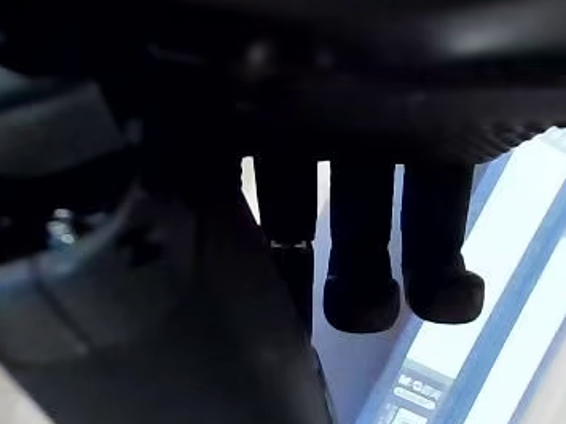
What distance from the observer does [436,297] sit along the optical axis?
0.387 feet

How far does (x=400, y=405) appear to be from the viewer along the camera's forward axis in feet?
0.554

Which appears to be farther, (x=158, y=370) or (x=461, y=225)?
(x=461, y=225)

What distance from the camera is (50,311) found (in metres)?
0.051

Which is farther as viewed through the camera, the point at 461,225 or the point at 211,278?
the point at 461,225

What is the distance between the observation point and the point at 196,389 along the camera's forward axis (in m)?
0.061

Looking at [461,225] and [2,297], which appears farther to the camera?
[461,225]

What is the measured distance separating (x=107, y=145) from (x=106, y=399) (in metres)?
0.031

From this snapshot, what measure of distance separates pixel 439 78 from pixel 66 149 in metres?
0.038

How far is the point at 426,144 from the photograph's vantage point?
0.212 feet

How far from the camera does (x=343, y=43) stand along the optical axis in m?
0.048

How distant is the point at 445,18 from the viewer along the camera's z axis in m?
0.046

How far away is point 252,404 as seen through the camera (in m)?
0.065

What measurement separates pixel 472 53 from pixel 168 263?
1.50 inches

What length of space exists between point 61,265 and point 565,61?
0.055m

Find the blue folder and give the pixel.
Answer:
(434, 381)

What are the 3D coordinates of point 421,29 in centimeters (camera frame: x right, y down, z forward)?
(1.3, -1.7, 4.7)

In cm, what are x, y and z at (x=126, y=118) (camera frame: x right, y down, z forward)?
(-1.5, -0.9, 5.0)
